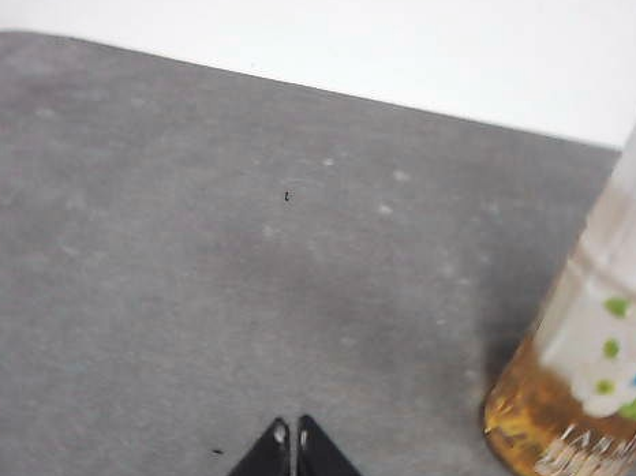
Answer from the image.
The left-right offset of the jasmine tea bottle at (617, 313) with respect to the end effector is 0.115 metres to the right.
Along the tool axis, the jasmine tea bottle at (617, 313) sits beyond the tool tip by 0.102 metres.
